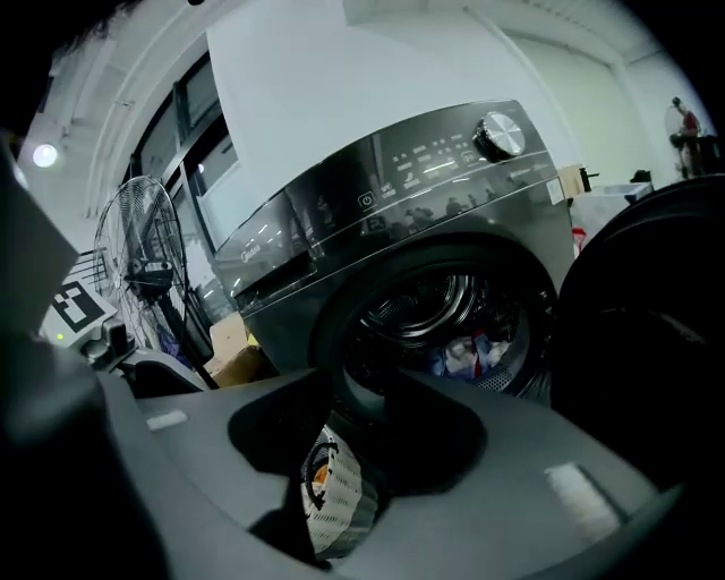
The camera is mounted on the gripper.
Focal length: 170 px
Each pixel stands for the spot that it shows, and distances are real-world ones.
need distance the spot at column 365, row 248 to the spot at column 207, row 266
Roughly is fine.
approx. 204 centimeters
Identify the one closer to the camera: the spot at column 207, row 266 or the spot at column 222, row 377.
the spot at column 222, row 377
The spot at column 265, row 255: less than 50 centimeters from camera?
yes
